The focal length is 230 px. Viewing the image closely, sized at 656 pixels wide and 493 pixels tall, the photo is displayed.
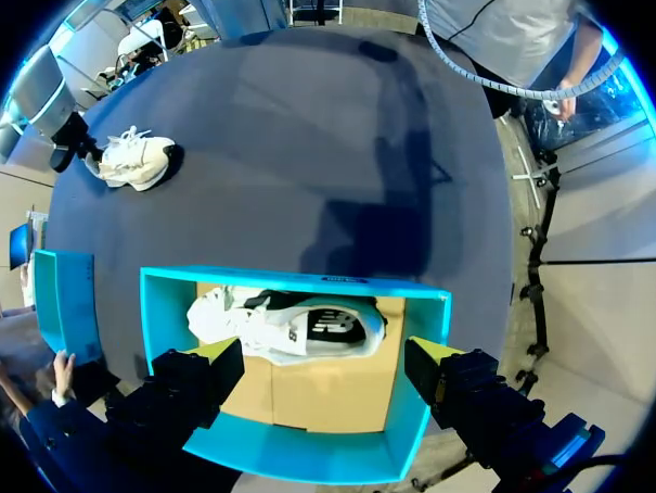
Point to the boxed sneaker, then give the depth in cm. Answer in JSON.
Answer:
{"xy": [290, 330], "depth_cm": 24.6}

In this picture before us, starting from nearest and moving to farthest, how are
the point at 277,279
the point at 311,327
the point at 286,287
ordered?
the point at 286,287
the point at 277,279
the point at 311,327

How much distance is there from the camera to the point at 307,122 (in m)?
0.38

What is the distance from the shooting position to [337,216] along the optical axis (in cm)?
36.2

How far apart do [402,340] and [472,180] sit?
1.038ft

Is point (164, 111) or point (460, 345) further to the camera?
point (164, 111)

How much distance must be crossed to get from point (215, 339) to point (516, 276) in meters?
1.60

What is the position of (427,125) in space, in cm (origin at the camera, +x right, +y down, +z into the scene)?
(19.3, -23.6, 37.1)

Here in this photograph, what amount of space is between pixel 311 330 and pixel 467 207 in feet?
1.11

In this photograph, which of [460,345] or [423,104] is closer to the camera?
[460,345]

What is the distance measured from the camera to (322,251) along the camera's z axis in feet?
1.18

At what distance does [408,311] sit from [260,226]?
273 millimetres

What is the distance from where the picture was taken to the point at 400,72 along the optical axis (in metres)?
0.38

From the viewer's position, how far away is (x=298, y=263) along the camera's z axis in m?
0.36

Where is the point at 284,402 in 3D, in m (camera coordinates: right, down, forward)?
(-0.077, 0.276, 0.336)

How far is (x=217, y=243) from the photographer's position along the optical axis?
365 mm

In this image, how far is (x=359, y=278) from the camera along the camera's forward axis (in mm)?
352

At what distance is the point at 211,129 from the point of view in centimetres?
38.4
